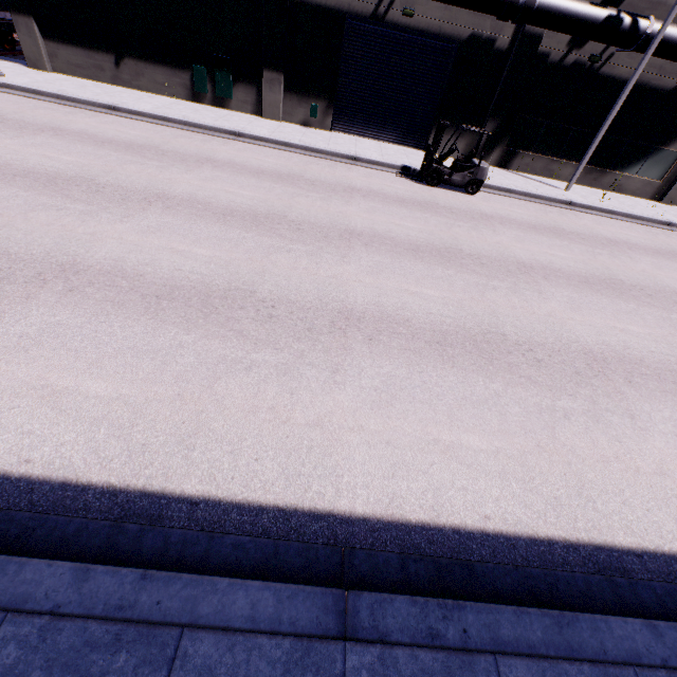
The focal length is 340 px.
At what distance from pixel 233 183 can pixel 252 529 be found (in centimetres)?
991

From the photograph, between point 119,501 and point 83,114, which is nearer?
point 119,501

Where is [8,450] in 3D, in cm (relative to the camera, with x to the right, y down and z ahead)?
(-345, 117, 355)

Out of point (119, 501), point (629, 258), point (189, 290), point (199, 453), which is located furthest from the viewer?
point (629, 258)

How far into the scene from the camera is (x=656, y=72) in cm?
1536

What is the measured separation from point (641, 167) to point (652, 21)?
691 centimetres

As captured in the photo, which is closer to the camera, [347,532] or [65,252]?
[347,532]

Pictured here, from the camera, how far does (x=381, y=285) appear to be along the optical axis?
7.40m

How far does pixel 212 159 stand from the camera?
11.7 m

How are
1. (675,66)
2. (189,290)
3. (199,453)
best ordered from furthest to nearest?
(675,66)
(189,290)
(199,453)

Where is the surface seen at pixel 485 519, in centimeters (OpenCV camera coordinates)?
(168, 209, 389)

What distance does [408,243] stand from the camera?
30.6 feet

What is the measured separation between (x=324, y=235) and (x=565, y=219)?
11.2 metres

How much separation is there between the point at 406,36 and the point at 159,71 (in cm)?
1164

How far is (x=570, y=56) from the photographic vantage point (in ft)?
49.6

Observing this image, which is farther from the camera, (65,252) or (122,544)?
(65,252)

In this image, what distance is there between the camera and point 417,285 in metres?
7.68

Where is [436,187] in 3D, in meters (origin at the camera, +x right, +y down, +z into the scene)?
(4.06, -6.26, 14.06)

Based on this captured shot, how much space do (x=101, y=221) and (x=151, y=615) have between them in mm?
7586

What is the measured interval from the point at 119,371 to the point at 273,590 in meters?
3.36

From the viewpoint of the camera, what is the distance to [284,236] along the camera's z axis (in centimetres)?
831

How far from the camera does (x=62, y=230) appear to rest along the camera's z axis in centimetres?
680

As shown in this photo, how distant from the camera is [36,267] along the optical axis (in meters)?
5.81
